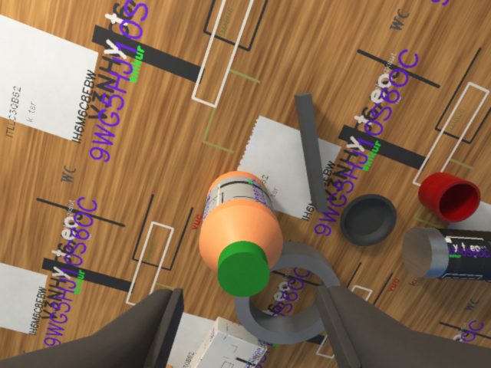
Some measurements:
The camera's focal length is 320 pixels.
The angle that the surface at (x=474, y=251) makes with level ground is 37°.
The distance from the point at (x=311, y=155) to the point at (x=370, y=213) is 3.6 inches.
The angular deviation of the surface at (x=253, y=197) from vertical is 0°.
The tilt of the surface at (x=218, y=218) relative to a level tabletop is 58°.
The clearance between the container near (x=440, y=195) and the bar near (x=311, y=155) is 3.6 inches.
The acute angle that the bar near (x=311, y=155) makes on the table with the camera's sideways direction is 78°.
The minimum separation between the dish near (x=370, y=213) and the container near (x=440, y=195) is 1.0 inches.
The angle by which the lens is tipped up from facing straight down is 19°.
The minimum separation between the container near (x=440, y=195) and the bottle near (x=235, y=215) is 5.5 inches.
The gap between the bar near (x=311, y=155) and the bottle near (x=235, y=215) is 1.5 inches.
